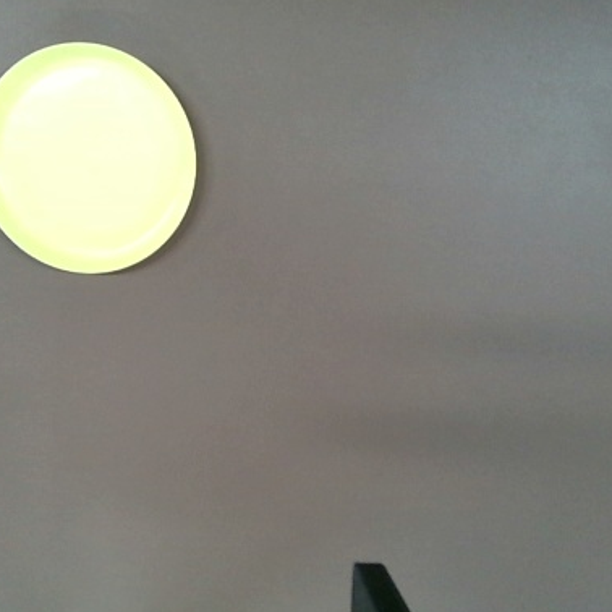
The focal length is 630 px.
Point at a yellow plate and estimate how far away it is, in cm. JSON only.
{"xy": [85, 138], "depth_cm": 52.6}
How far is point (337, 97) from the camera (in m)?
0.52
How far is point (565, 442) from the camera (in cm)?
59.8
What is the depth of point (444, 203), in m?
0.54
